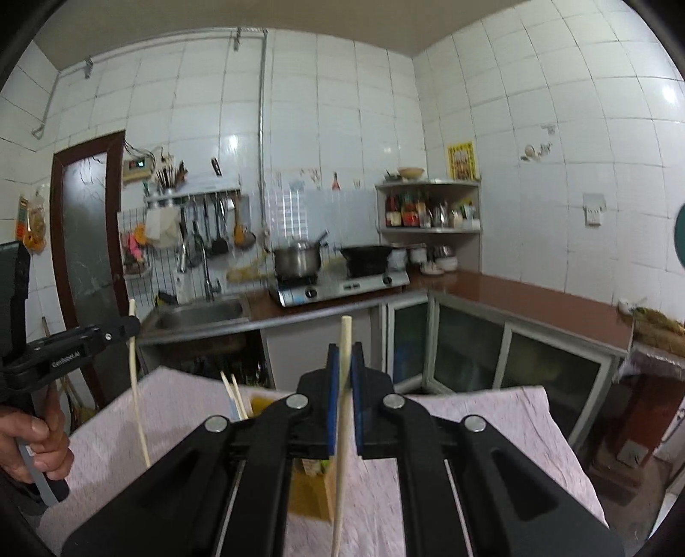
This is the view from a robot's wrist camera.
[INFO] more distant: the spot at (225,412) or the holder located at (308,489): The spot at (225,412).
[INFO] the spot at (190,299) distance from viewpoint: 4.5 feet.
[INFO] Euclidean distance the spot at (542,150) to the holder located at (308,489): 5.9 feet.
